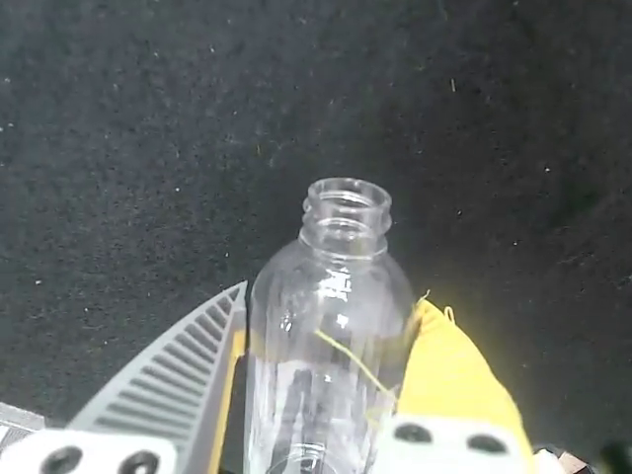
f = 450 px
estimated 3D distance, pixel column 419, row 152 to pixel column 263, row 119 - 4.8 centimeters
pixel column 566, row 25 to pixel column 281, row 175 dist - 8.7 centimeters
pixel column 138, row 389 z distance from camera - 8.8 centimeters
